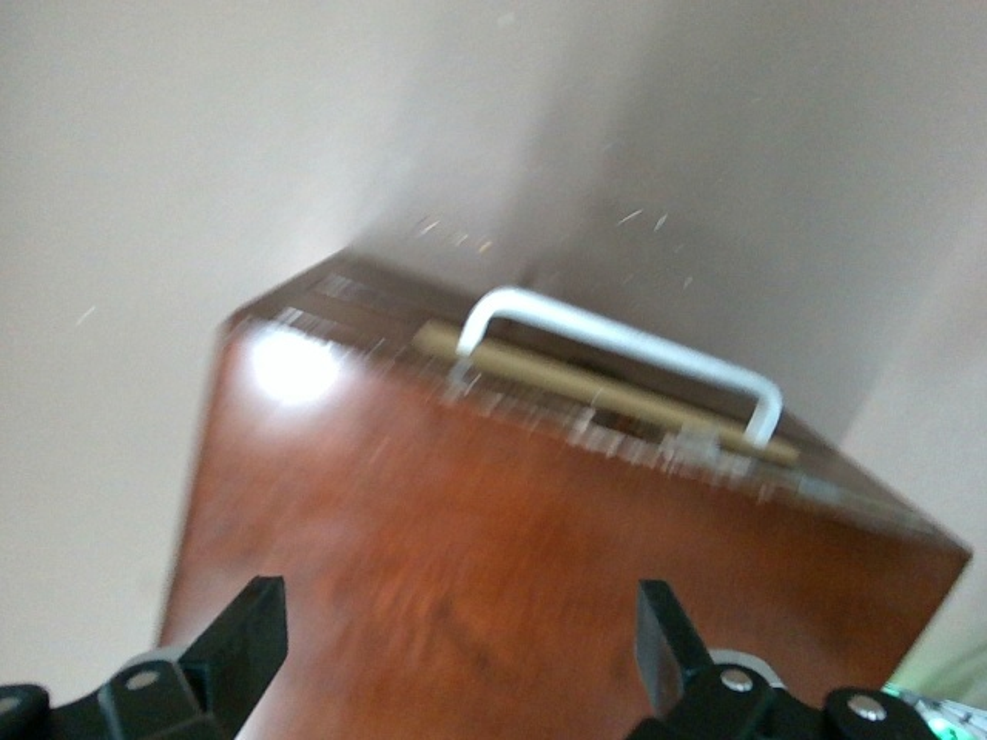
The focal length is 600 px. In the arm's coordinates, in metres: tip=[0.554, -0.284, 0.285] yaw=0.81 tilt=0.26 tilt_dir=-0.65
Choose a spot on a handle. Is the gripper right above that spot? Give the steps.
Handle: pixel (518, 304)
Where the gripper would land: (465, 463)
Gap right in the picture ≈ 0.027 m
Gap up in the picture ≈ 0.047 m
Picture right, in the arm's axes = (cos(yaw), sin(yaw)) = (cos(0.81), sin(0.81)) = (0.689, 0.724)
Picture up, in the arm's axes = (-sin(yaw), cos(yaw)) = (-0.724, 0.689)
Move = gap right · picture right + gap up · picture up = 0.027 · (0.689, 0.724) + 0.047 · (-0.724, 0.689) = (-0.015, 0.052) m
Target = tip + move = (0.554, -0.284) + (-0.015, 0.052) = (0.539, -0.232) m
Distance to move = √((-0.015)² + 0.052²) = 0.054 m
Lined up (within 0.02 m)? 0.054 ≥ 0.02, so no
